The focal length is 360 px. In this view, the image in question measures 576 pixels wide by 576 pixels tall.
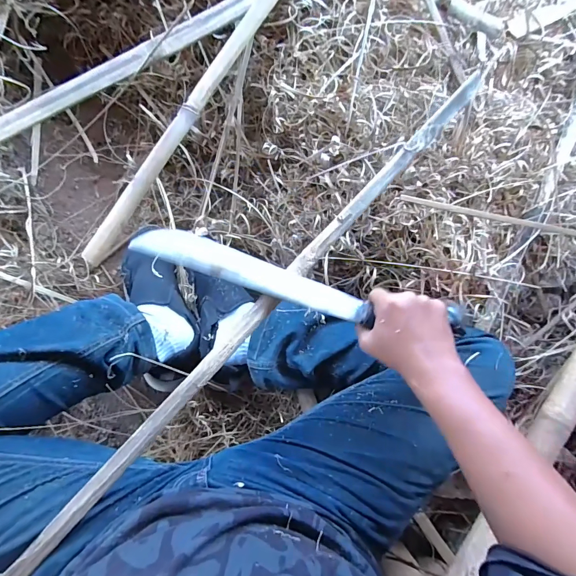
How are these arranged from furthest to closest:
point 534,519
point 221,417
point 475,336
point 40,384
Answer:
point 221,417, point 475,336, point 40,384, point 534,519

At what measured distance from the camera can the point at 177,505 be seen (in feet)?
1.15

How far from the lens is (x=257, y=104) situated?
602 millimetres

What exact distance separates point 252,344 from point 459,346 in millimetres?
297

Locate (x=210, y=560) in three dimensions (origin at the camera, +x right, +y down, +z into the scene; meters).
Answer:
(-0.061, 0.217, 0.290)

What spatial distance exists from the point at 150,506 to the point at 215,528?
0.262ft

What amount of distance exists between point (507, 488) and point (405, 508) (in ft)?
0.57

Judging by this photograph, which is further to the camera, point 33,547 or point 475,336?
point 475,336

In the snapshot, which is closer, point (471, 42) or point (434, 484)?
point (434, 484)

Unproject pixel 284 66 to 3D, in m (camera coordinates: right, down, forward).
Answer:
(-0.005, -0.328, 0.526)

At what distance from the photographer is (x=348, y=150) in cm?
53.3

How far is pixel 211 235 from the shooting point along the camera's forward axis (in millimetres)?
583

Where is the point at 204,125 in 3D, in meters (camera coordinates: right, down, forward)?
(-0.145, -0.282, 0.621)

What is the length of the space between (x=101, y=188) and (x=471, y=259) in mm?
626

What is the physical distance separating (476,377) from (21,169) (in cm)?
78.5

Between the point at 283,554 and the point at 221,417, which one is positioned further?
the point at 221,417

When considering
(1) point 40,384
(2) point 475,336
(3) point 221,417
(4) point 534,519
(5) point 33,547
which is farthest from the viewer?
(3) point 221,417

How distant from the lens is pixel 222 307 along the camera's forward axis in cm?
55.8

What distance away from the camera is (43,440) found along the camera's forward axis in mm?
425

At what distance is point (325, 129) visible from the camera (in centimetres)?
54.0

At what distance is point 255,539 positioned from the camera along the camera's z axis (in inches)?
12.32

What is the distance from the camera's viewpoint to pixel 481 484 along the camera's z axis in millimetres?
318

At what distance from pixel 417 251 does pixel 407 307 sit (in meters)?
0.20
